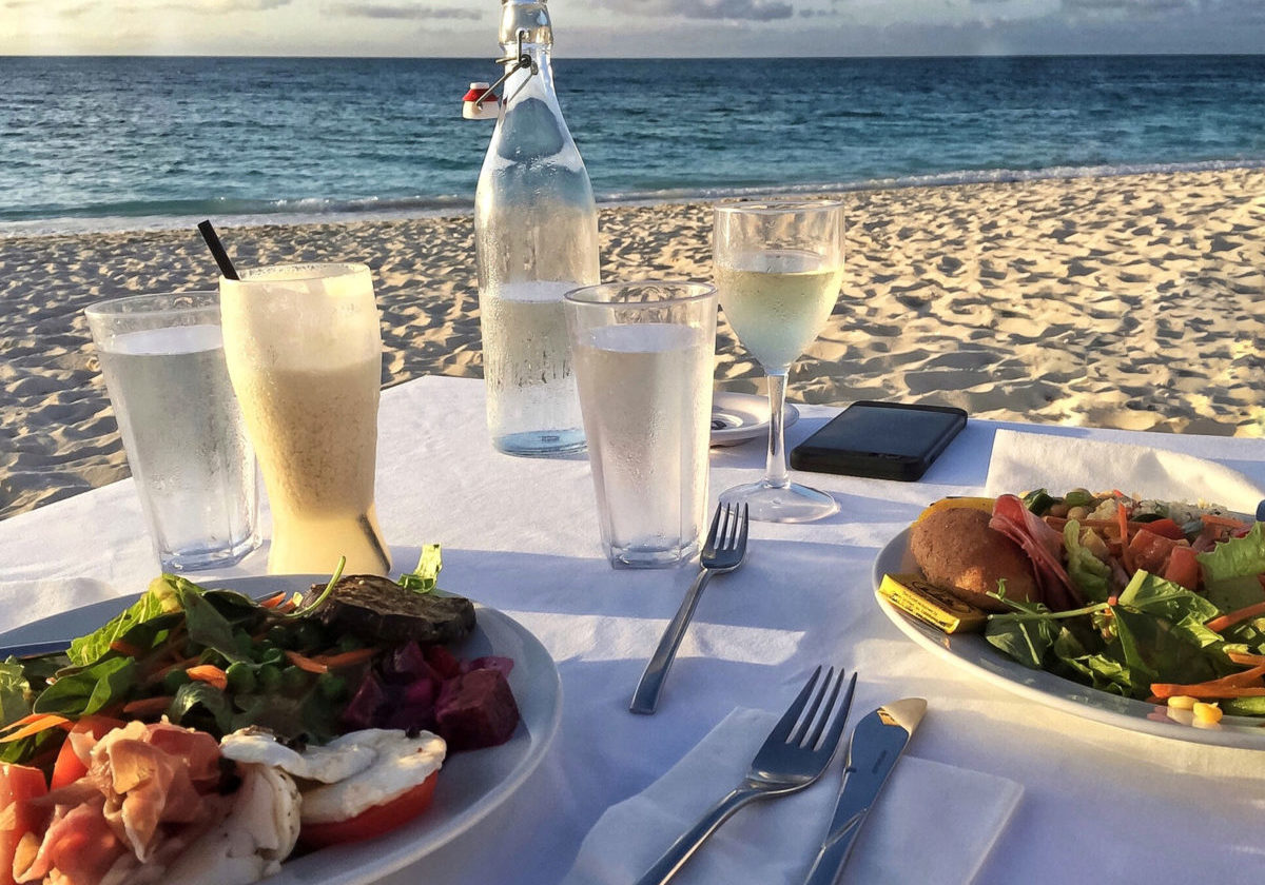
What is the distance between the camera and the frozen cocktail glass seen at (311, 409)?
The frozen cocktail glass seen at (311, 409) sits about 32.1 in away.
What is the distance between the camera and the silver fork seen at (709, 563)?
The silver fork seen at (709, 563) sits about 33.1 in away.
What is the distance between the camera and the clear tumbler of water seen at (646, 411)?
The clear tumbler of water seen at (646, 411) sits about 33.2 in away.
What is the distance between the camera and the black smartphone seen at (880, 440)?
The black smartphone seen at (880, 440) sits about 40.4 in away.
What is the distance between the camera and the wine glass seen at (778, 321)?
The wine glass seen at (778, 321) sits about 37.3 in away.
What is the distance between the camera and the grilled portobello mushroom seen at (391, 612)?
The grilled portobello mushroom seen at (391, 612) sits about 27.1 in away.
